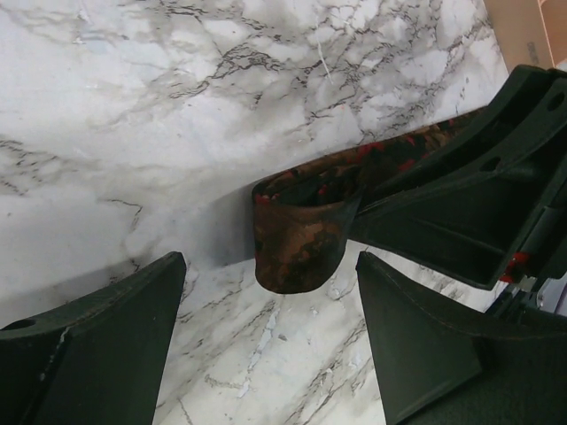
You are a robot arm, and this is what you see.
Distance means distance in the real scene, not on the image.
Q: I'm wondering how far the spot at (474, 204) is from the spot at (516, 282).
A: Measured in 3D, the distance from the spot at (516, 282) to the spot at (474, 204) is 4.4 centimetres.
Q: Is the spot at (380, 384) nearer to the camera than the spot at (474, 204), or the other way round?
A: Of the spot at (474, 204) and the spot at (380, 384), the lower depth value goes to the spot at (380, 384).
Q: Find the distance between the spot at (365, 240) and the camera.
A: The spot at (365, 240) has a depth from the camera of 19.5 centimetres.
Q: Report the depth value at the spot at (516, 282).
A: The camera's distance to the spot at (516, 282) comes out to 17.1 centimetres.
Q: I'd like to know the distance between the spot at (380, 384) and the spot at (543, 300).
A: A string stretched from the spot at (380, 384) to the spot at (543, 300) would measure 59.8 centimetres.
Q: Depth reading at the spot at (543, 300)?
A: The spot at (543, 300) has a depth from the camera of 56.2 centimetres.
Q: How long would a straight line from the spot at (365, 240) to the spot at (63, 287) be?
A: distance from the spot at (365, 240) to the spot at (63, 287) is roughly 14.6 centimetres
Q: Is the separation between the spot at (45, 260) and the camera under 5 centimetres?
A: No.
